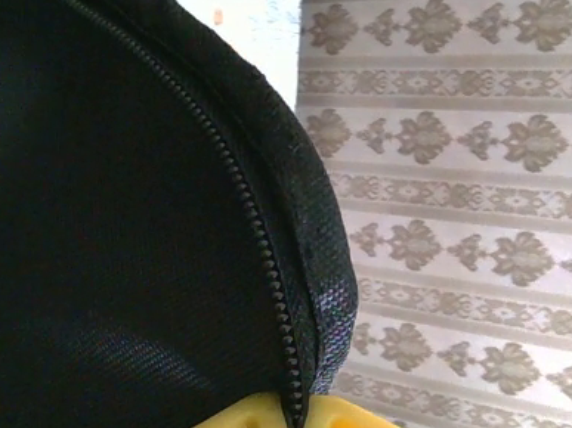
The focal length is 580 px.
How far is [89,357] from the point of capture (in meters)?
0.116

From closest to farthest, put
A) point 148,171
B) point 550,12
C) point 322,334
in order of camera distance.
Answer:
1. point 322,334
2. point 148,171
3. point 550,12

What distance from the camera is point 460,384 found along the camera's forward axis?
2.464 feet

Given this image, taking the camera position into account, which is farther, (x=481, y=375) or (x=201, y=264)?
(x=481, y=375)

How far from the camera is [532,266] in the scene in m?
0.698

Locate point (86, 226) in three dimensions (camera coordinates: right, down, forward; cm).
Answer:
(-4.2, 0.3, 12.0)

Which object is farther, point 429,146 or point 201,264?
point 429,146

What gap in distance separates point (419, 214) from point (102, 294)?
0.675m

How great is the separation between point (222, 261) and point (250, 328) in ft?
0.041

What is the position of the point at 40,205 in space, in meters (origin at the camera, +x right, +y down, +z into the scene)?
(-0.054, -0.002, 0.127)

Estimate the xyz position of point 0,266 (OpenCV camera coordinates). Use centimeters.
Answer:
(-6.5, 1.2, 13.1)

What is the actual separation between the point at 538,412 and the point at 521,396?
28 millimetres

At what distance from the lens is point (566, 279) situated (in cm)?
68.2

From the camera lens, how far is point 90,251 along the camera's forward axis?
0.119 metres

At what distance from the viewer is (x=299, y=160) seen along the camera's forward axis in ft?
0.309

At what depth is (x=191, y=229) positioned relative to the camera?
105 millimetres

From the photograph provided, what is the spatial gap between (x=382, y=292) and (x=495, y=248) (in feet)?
0.533

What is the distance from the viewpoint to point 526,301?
0.705 meters

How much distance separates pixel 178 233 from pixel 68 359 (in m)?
0.038

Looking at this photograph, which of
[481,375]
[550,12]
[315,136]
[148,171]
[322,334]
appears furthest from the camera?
[315,136]

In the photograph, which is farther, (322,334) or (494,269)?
(494,269)

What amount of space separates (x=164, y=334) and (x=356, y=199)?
697 mm

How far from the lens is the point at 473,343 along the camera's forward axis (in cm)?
73.8
